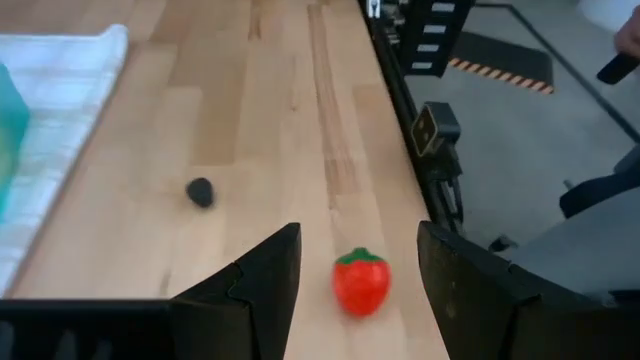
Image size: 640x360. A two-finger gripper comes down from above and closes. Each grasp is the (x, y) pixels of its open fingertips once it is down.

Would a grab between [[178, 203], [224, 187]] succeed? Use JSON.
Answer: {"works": true}

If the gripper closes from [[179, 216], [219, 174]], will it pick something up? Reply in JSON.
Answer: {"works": true}

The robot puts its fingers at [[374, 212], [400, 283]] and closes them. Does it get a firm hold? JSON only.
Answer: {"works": false, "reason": "slips"}

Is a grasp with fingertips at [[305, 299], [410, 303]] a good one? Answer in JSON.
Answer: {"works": true}

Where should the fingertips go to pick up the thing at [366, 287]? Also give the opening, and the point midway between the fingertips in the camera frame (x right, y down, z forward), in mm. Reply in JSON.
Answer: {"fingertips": [[320, 266], [396, 308]], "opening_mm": 67, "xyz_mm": [27, 82, 256]}

